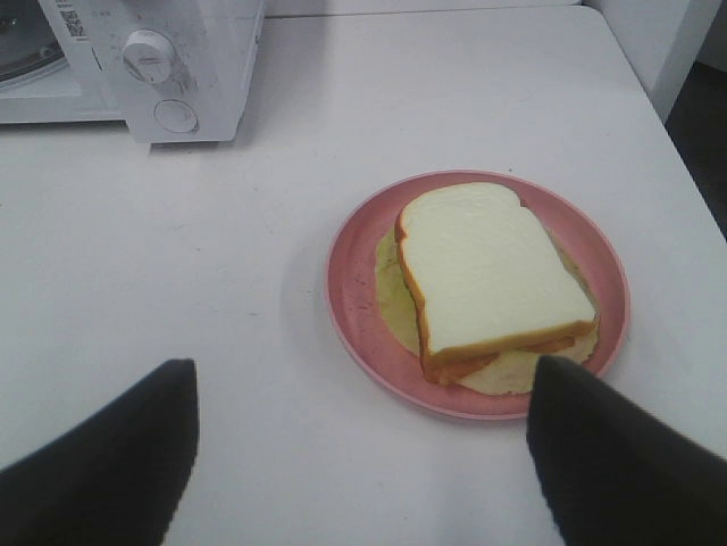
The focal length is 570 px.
Input: Please report the distance between the lens and the pink round plate located at <353, 308>.
Output: The pink round plate located at <353, 308> sits about 0.41 m away.
Input: what depth is pixel <144, 399> at
Output: 0.10 m or so.
Input: depth check: the sandwich located at <489, 274> beyond pixel <479, 35>? Answer yes or no.
Output: no
Input: What is the distance between the camera and pixel <336, 445>?
Output: About 0.36 m.
Input: how far the sandwich located at <489, 274> from the pink round plate located at <353, 308>
Output: Best guess: 0.10 m.
Input: how far away is pixel <489, 109> from pixel <506, 507>
Output: My estimate is 0.37 m.
